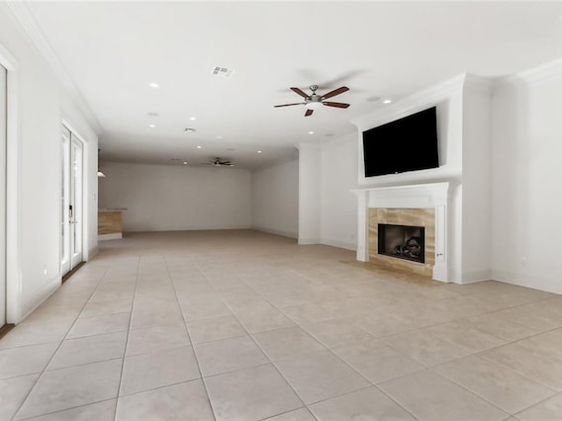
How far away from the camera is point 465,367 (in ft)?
7.41

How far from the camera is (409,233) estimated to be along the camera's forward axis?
5.82 meters

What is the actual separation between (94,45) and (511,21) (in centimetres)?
465

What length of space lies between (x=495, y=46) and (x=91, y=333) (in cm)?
550

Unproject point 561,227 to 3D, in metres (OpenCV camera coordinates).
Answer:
(3.81, 0.24, 4.19)

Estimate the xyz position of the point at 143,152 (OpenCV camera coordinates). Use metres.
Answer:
(-5.00, -2.11, 10.55)

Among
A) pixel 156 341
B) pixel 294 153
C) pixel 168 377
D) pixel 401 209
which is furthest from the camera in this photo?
pixel 294 153

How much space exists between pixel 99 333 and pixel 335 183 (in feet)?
23.7

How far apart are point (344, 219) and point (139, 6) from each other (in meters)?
6.87

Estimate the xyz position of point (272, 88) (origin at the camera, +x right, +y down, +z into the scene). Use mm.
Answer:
(-144, -1985, 4795)

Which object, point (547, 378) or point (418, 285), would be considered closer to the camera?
point (547, 378)

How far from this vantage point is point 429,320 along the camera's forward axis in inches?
124

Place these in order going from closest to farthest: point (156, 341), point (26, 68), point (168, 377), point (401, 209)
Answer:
point (168, 377)
point (156, 341)
point (26, 68)
point (401, 209)

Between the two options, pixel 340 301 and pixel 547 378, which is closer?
pixel 547 378

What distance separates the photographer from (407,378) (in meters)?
2.08

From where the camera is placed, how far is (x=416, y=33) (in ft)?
11.0

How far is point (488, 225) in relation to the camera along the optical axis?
16.2 feet

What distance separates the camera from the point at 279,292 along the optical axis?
13.5 feet

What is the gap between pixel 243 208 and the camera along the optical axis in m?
15.4

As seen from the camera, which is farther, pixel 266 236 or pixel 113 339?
pixel 266 236

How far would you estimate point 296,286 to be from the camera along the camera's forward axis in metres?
4.44

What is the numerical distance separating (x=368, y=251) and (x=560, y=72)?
402 cm

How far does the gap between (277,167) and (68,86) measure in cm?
908
